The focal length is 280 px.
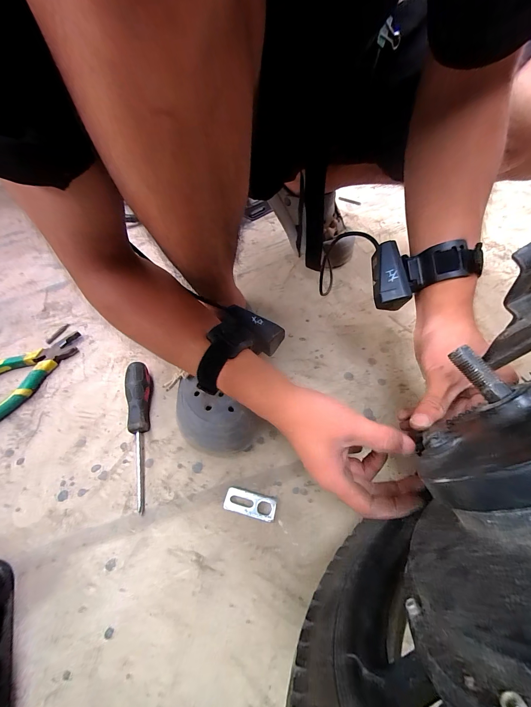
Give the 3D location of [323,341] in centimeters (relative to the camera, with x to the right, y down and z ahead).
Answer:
(9.6, -2.0, 45.5)

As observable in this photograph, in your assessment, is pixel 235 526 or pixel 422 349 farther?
pixel 235 526

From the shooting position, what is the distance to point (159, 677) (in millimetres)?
248

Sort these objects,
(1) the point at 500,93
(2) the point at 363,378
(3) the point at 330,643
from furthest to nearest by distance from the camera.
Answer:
(2) the point at 363,378
(1) the point at 500,93
(3) the point at 330,643

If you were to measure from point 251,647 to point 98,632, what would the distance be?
0.486 feet

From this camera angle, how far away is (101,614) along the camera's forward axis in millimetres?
274

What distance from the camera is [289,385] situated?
0.252 metres

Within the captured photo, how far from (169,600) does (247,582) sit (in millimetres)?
80

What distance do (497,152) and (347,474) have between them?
1.047 ft

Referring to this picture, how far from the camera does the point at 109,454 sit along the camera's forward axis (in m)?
0.363

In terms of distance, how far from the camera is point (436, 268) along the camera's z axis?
0.879 feet

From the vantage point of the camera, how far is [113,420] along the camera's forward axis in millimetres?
386

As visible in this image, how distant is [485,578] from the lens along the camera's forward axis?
123 mm

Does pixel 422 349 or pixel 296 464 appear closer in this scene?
pixel 422 349

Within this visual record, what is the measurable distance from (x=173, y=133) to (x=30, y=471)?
420 mm

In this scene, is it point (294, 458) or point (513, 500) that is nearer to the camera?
point (513, 500)

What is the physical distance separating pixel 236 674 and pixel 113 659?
0.116m

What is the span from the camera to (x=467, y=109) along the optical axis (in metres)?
0.243

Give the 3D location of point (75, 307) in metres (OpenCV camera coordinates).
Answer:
(-0.365, -0.088, 0.530)

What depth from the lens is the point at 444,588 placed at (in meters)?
0.133

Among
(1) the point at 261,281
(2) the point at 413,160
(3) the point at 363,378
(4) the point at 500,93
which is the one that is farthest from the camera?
(1) the point at 261,281

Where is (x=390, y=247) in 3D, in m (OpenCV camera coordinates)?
(0.134, -0.113, 0.295)

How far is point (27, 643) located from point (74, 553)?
7.1 cm
